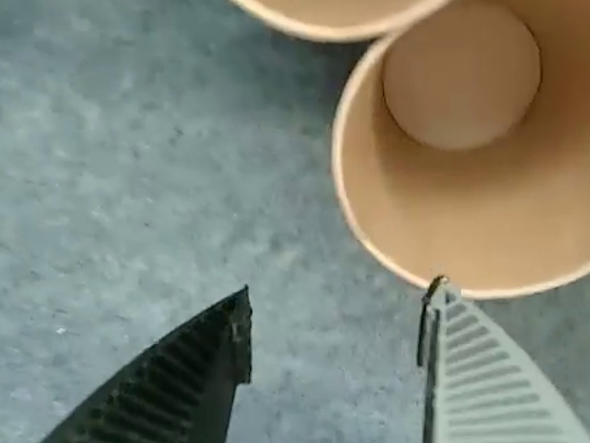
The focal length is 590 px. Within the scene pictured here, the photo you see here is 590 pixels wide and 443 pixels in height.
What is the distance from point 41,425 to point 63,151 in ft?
0.428

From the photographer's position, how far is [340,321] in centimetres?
23.9

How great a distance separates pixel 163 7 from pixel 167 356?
135mm

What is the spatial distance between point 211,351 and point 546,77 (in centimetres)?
14.9

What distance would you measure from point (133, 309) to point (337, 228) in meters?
0.091

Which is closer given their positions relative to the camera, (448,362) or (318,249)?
(448,362)

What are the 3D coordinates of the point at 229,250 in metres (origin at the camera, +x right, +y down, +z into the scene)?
(-0.026, 0.011, 0.229)

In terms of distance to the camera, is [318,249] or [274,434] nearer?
[318,249]

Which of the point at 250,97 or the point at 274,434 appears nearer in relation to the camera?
the point at 250,97

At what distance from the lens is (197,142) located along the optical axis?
215 mm

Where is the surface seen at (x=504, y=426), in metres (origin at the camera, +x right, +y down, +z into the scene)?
(0.031, 0.030, 0.087)

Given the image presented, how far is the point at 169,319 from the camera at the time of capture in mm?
242

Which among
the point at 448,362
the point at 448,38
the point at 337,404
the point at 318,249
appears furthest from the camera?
the point at 337,404

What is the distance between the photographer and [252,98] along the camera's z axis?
0.684 ft

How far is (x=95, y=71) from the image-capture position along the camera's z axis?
0.206 m

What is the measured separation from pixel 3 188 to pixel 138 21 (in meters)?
0.084

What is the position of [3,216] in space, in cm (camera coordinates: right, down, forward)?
(-11.4, -0.2, 22.8)

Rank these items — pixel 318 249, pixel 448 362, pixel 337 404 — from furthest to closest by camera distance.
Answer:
1. pixel 337 404
2. pixel 318 249
3. pixel 448 362

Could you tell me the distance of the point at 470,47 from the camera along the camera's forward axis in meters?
0.201

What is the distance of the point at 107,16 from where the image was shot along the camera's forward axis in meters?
0.200

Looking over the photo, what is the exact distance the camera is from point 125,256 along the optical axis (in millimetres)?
232

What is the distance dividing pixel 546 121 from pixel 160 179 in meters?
0.135

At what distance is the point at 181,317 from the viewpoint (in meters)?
0.241
